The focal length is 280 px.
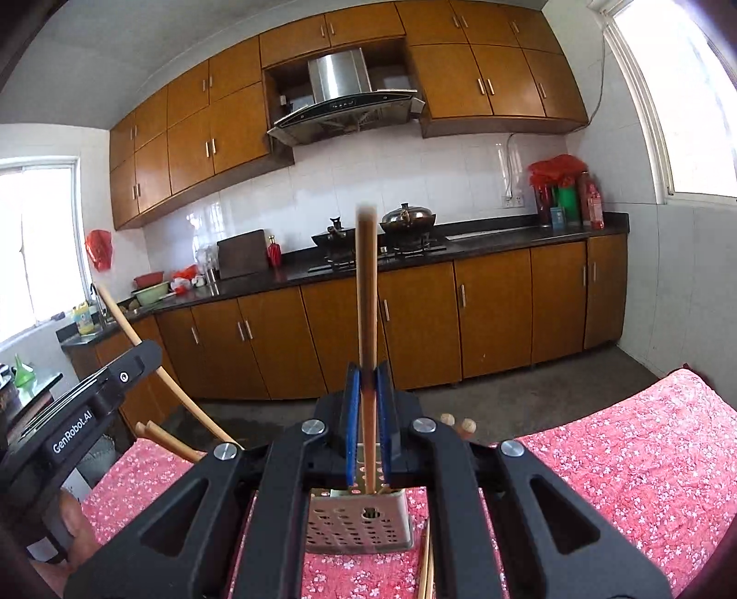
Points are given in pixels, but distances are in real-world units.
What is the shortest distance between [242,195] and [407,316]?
1.53 m

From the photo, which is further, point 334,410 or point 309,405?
point 309,405

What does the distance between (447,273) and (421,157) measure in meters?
0.92

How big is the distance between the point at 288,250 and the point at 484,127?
1616mm

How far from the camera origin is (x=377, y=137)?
1.72m

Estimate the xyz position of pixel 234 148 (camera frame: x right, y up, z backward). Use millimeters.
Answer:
(-827, 934, -1442)

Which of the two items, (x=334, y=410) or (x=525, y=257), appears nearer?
(x=334, y=410)

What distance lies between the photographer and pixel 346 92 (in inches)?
53.73

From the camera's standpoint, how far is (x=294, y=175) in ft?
6.04

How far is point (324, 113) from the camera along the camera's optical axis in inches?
51.09

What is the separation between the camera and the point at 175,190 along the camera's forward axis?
1.55 metres

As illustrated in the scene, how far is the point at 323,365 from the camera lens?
1.55 metres

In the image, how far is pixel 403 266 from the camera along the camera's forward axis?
1356 mm

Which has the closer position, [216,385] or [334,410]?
[334,410]

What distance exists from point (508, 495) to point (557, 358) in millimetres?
1895

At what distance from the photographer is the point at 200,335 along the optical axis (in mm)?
1580

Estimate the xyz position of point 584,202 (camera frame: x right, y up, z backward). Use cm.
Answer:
(138.8, 62.4, -135.9)
